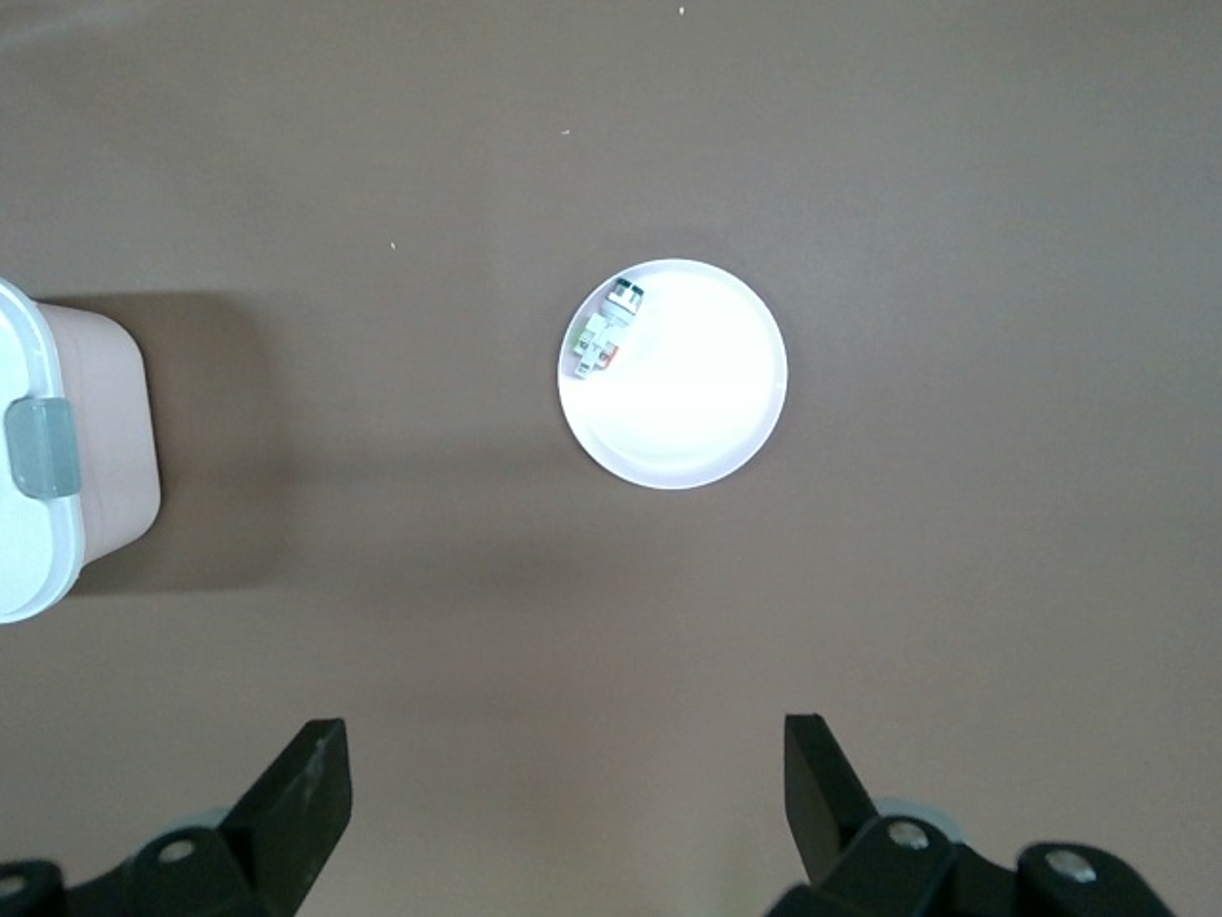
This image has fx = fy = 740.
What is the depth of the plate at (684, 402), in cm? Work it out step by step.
Physical size ≈ 18.4 cm
Opposite edges: (672, 260), (672, 488)
Size in pixels = 488 - 260 = 228 px
Distance from the camera = focal length · physical size / size in pixels = 740 · 18.4 / 228 = 59.7 cm
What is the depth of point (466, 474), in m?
0.63
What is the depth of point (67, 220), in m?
0.61
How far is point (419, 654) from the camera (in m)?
0.65
